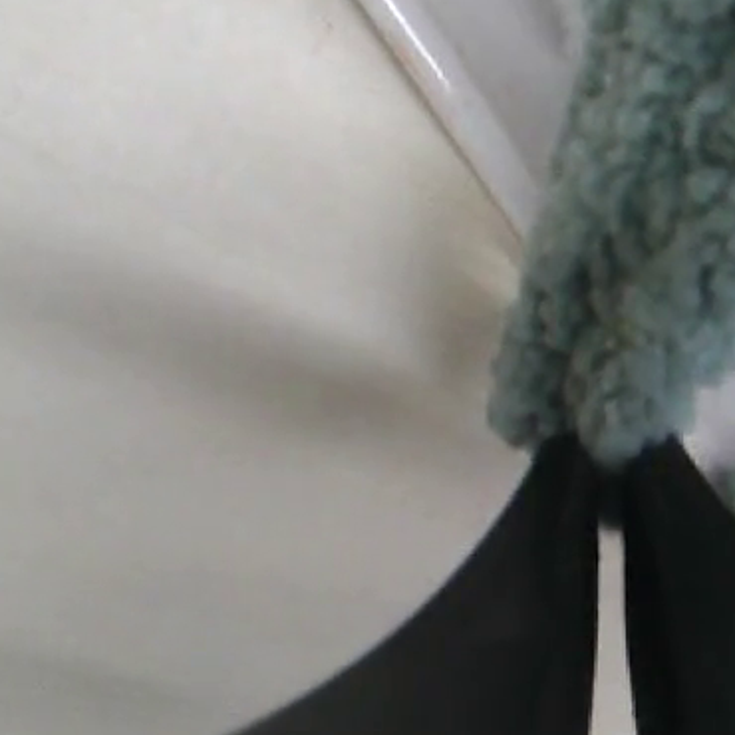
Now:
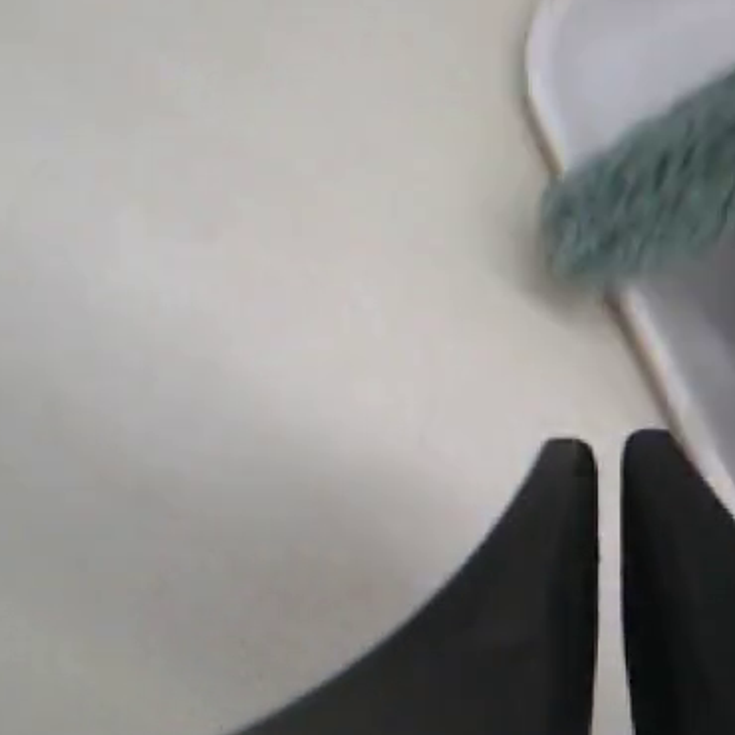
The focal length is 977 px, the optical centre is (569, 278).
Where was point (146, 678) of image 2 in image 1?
out of view
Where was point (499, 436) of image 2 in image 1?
[196, 226]
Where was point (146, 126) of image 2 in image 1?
out of view
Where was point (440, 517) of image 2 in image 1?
[114, 368]
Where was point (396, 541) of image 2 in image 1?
[43, 415]
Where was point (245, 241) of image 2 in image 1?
out of view
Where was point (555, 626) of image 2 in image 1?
on the gripper
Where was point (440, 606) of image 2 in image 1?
on the gripper
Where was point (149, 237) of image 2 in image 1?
out of view
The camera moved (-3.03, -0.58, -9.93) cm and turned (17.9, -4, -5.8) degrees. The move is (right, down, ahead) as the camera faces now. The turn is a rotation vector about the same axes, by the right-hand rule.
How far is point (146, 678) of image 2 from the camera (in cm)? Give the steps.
Same point in image 1: out of view, so can't triangulate
Depth ≈ 22.3 cm
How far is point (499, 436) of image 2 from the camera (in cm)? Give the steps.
Same point in image 1: (196, 226)
Lens distortion: small
Without the rotation = (196, 226) rotated by (-17.9, 4, 5.8) degrees = (255, 499)
Parallax in x = 255 - 499 = -244 px
Pixels from centre = 255 - 569 = -314 px
Depth = (focal length · move right - pixels from centre · move ahead) / parallax = (977 · (-3.03) - (-314) · (-9.93)) / (-244) = (-2960.31 - 3118.02) / (-244) = -6078.33 / (-244) = 24.9 cm
